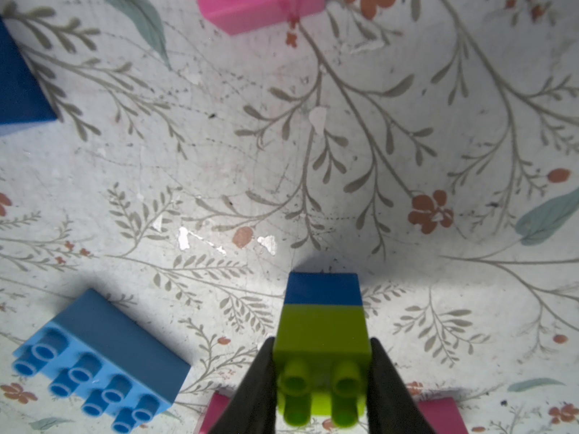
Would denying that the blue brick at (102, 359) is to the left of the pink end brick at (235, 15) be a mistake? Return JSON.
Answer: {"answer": "yes"}
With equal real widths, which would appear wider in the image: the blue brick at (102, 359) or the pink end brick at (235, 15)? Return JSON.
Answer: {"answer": "the pink end brick"}
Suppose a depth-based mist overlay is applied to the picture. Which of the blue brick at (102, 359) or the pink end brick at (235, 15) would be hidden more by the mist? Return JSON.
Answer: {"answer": "the blue brick"}
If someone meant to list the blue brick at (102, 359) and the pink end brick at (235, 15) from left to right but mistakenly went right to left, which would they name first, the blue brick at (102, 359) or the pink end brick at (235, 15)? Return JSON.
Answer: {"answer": "the pink end brick"}
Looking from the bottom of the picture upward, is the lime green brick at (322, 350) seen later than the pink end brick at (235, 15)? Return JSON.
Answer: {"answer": "no"}
